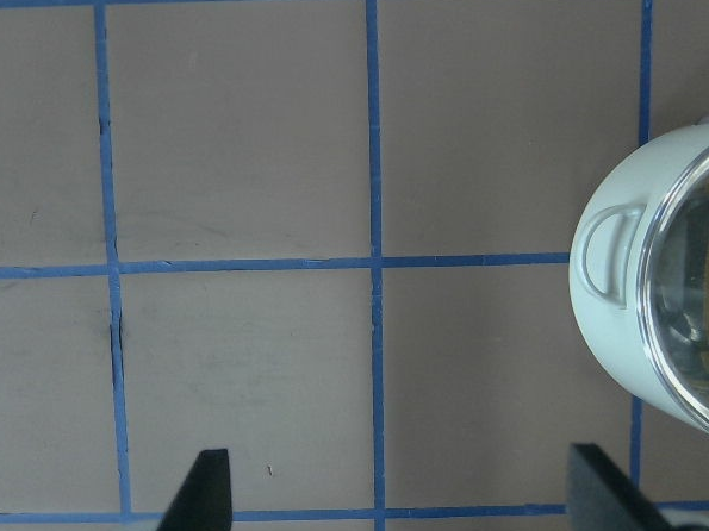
1. Estimate the distance between the camera and the point at (18, 408).
20.4 inches
2. is the point at (630, 408) further away than 27 inches from cam
Reply YES or NO.
NO
3. depth from camera for the point at (68, 11)
19.1 inches
4. depth from camera for the point at (548, 18)
19.1 inches
5. Camera-to-point at (478, 119) range?
19.4 inches
6. How much is the distance from the point at (478, 119) to the point at (435, 336)?
7.9 inches
7. The point at (482, 95) is how far from the camera?
19.3 inches
